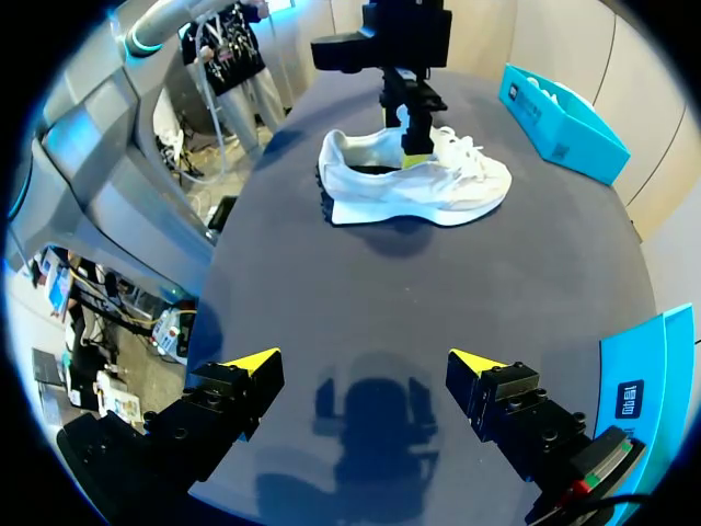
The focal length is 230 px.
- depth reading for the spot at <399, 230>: 31.4 centimetres
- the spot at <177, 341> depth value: 67.8 centimetres
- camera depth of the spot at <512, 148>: 38.8 centimetres
